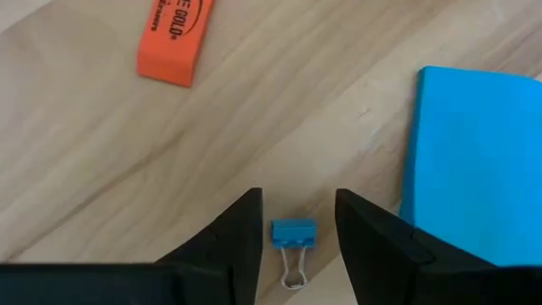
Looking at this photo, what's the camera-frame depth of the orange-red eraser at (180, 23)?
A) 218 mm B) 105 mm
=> B) 105 mm
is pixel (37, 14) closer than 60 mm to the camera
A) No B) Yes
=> A) No
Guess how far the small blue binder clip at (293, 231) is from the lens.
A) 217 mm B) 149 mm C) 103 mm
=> C) 103 mm
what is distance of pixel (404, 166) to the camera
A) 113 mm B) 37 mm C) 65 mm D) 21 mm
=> A) 113 mm
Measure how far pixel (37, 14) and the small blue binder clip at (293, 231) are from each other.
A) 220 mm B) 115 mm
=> B) 115 mm
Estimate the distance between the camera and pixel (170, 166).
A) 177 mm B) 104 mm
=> B) 104 mm
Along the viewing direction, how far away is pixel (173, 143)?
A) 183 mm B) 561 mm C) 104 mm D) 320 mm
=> C) 104 mm
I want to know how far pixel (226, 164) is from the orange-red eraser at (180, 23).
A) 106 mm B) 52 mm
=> B) 52 mm
